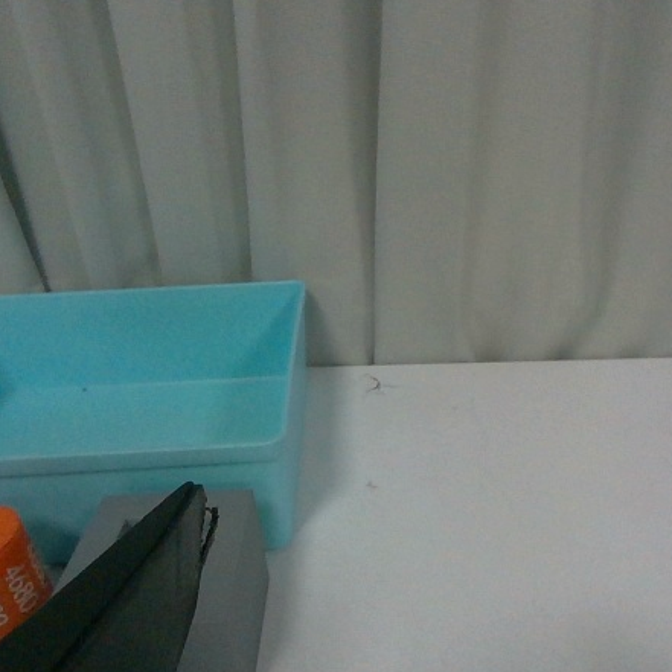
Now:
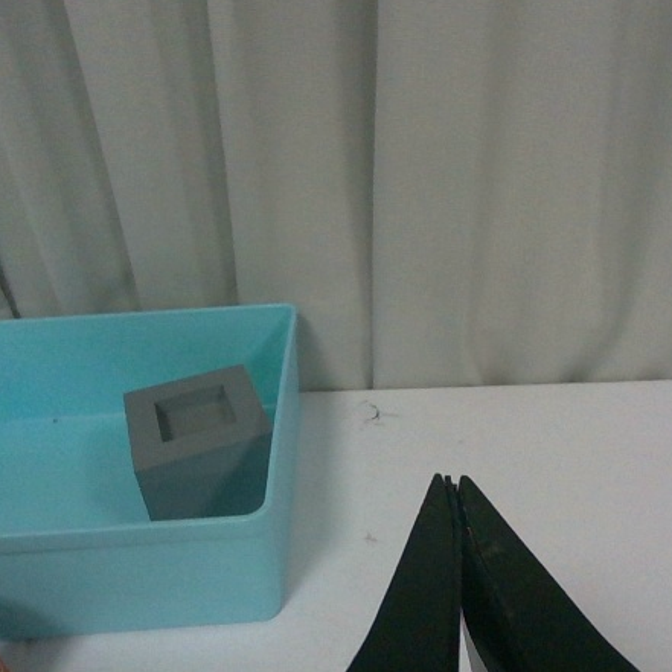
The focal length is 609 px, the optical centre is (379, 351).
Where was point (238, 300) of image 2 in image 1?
[253, 279]
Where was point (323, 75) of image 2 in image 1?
[333, 73]
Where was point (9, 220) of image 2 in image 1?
[48, 202]
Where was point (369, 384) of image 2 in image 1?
[370, 360]
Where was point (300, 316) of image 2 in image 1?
[309, 293]
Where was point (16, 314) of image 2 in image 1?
[48, 290]
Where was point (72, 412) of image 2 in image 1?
[97, 381]
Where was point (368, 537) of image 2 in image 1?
[369, 485]
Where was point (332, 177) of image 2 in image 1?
[340, 164]
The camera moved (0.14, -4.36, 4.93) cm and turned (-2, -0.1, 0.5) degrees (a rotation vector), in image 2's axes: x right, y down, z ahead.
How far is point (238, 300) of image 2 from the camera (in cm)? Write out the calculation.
In image 1: (253, 279)
Lens distortion: small
With the camera's turn undone = (253, 279) rotated by (2, 0.1, -0.5) degrees = (253, 258)
Shift in y = 258 - 300 = -42 px
Pixels from centre = 258 - 351 = -93 px
Depth = (focal length * move down - pixels from centre * move ahead) / shift = (609 * (-4.36) - (-93) * 4.93) / (-42) = (-2655.24 - (-458.49)) / (-42) = -2196.75 / (-42) = 52.3 cm
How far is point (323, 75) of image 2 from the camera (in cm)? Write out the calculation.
In image 1: (333, 73)
Lens distortion: small
With the camera's turn undone = (333, 73) rotated by (2, 0.1, -0.5) degrees = (331, 47)
Shift in y = 47 - 75 = -28 px
Pixels from centre = 47 - 351 = -304 px
Depth = (focal length * move down - pixels from centre * move ahead) / shift = (609 * (-4.36) - (-304) * 4.93) / (-28) = (-2655.24 - (-1498.72)) / (-28) = -1156.52 / (-28) = 41.3 cm
